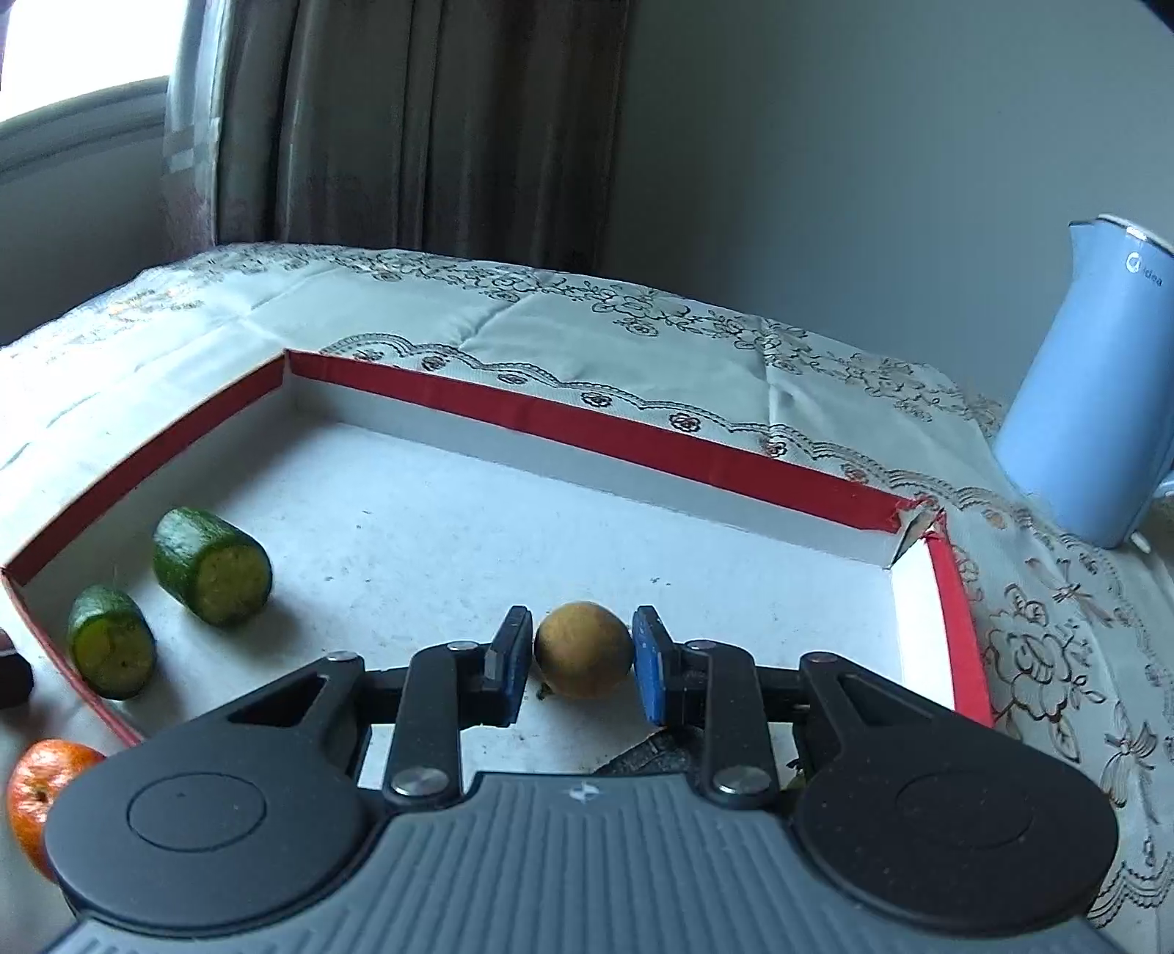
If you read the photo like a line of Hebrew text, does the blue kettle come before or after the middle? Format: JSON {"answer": "before"}
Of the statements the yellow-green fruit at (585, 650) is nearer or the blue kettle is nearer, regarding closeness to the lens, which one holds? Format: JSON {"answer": "the yellow-green fruit is nearer"}
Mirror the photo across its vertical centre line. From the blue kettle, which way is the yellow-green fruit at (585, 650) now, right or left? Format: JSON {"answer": "right"}
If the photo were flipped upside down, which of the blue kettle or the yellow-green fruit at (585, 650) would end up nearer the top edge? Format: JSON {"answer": "the yellow-green fruit"}
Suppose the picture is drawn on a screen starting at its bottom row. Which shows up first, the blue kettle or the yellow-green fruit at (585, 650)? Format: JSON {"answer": "the yellow-green fruit"}
